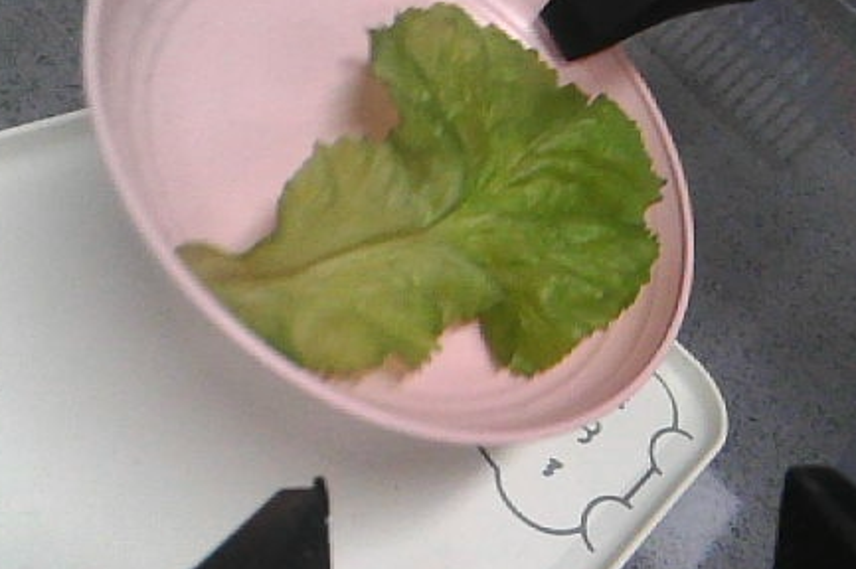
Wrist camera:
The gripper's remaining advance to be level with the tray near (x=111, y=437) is 16.9 cm.
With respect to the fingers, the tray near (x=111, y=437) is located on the left.
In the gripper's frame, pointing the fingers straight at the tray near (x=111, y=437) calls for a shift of 13.2 cm to the left and 8.1 cm down.
